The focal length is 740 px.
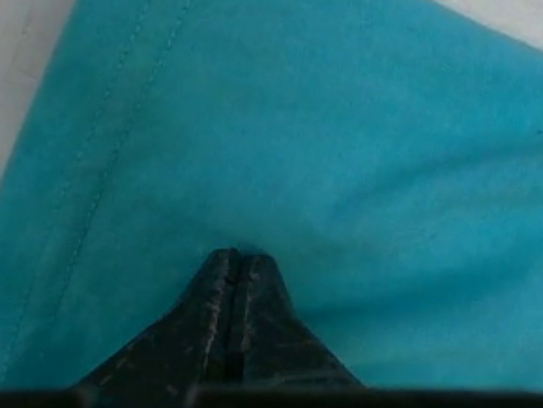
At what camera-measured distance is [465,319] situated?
156 mm

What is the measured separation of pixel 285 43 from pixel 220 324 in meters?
0.06

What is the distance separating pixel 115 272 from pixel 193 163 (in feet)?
0.09

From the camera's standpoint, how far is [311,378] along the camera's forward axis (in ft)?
0.28

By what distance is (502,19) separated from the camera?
0.15m

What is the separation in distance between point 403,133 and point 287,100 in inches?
0.96

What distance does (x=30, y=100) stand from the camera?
0.15 metres

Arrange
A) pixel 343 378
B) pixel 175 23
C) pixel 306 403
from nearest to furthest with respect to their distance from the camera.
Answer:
1. pixel 306 403
2. pixel 343 378
3. pixel 175 23

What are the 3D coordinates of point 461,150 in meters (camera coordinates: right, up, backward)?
(0.038, 0.011, -0.149)

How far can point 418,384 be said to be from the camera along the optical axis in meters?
0.16

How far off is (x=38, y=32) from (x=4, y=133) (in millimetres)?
22

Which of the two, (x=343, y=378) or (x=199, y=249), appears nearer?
(x=343, y=378)

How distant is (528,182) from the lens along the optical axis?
0.15 meters

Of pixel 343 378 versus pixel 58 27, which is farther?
pixel 58 27

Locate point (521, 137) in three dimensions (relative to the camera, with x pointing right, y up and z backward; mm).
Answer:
(51, 14, -148)

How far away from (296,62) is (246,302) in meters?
0.05

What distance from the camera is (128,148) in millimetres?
148

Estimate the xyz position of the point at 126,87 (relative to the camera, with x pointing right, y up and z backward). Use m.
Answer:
(-0.029, 0.023, -0.146)

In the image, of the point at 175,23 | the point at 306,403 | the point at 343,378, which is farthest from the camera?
the point at 175,23

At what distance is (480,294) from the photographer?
6.09 inches

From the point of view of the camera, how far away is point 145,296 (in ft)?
0.50
